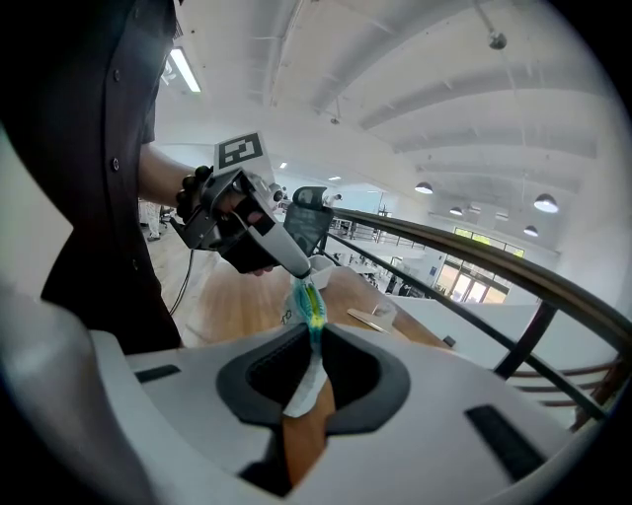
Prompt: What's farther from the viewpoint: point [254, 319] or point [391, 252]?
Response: point [391, 252]

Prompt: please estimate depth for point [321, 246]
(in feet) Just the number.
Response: 4.4

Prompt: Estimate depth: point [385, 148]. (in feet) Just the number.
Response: 13.4

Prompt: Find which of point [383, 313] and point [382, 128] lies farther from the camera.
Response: point [382, 128]

